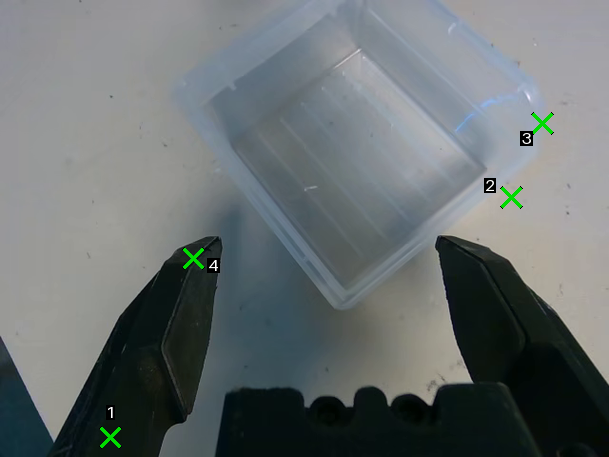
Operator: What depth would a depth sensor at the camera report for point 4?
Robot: 0.103 m
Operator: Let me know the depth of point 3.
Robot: 0.174 m
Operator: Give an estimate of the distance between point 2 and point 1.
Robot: 0.171 m
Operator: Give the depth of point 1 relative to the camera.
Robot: 0.063 m
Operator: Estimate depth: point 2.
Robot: 0.166 m
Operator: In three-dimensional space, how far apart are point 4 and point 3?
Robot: 0.169 m
